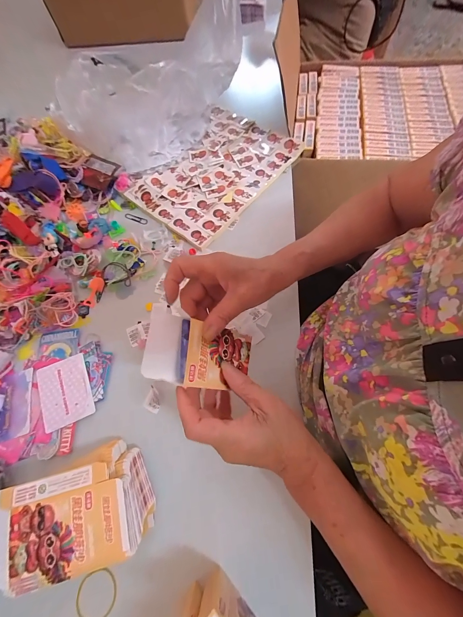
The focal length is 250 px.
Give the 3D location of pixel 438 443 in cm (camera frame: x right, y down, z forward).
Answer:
(12.7, 8.3, 15.3)

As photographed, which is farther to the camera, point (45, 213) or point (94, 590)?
point (45, 213)

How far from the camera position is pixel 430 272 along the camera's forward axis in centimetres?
18.3

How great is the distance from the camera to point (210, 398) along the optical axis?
0.270 meters

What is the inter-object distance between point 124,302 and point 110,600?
0.341 metres

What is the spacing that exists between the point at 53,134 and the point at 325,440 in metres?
0.722

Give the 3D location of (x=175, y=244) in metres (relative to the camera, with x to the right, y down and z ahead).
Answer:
(-0.096, -0.110, 0.424)

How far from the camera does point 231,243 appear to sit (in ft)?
1.411

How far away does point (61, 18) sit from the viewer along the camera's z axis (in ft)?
2.267

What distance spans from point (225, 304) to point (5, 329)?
342 millimetres

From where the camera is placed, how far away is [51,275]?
39.8 centimetres

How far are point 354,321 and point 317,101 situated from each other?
1.944ft

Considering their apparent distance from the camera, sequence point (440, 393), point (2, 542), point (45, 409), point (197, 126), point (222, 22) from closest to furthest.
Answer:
point (440, 393)
point (2, 542)
point (45, 409)
point (222, 22)
point (197, 126)

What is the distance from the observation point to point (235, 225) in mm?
433

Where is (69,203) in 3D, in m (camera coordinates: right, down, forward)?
(-0.297, -0.193, 0.455)

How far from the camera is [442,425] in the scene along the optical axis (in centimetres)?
15.3

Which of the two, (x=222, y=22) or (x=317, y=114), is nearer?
(x=222, y=22)

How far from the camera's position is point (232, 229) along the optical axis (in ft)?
1.415

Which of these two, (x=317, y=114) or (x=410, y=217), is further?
(x=317, y=114)

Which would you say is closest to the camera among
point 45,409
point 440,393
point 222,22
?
point 440,393

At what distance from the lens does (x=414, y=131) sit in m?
0.524

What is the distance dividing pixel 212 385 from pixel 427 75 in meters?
0.873

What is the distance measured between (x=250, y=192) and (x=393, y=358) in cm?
36.3
